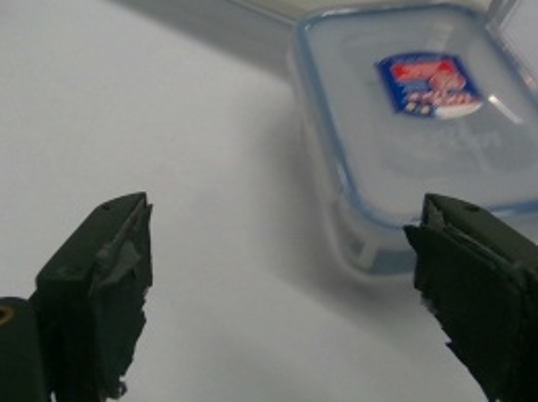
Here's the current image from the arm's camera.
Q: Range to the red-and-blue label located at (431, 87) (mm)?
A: 178 mm
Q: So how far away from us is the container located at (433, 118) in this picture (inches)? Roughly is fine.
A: 7 in
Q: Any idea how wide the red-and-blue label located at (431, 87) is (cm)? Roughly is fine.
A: 4 cm
